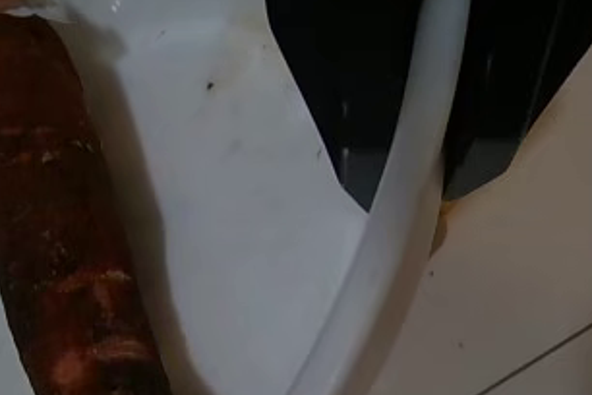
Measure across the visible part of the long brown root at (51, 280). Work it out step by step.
Actual span ≈ 2.2 cm
Opposite edges: (2, 296), (131, 255)
Span in the image = √((131 − 2)² + (296 − 255)²) = 135 px
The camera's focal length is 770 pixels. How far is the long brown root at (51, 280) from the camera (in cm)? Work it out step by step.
Distance = focal length × actual span / span in the image = 770 × 2.2 / 135 = 12.5 cm
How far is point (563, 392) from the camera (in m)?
0.64
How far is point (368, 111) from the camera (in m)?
0.07
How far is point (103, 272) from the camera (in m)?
0.13
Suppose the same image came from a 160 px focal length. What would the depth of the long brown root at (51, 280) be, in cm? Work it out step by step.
Distance = focal length × actual span / span in the image = 160 × 2.2 / 135 = 2.6 cm
